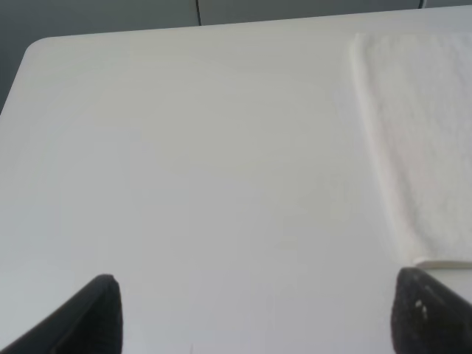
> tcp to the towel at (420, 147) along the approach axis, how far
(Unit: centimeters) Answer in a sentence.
That'd be 34.4cm.
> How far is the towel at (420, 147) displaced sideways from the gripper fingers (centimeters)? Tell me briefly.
18.8cm to the right, approximately.
